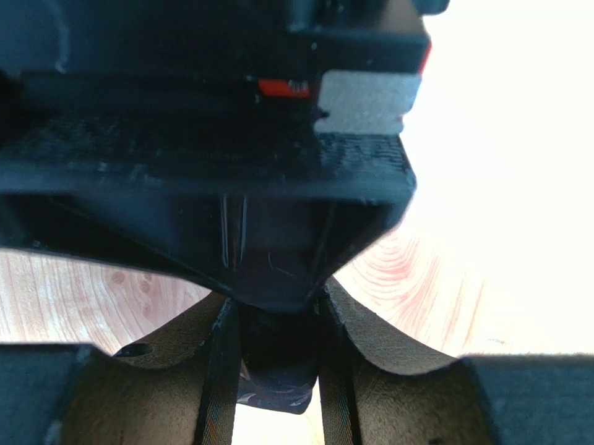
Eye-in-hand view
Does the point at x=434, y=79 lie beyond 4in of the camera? yes
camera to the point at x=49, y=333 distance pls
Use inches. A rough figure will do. 6
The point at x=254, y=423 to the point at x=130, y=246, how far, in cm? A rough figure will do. 16
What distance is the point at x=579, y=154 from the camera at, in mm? 171
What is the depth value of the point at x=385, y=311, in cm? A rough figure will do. 19
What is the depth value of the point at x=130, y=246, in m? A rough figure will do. 0.08
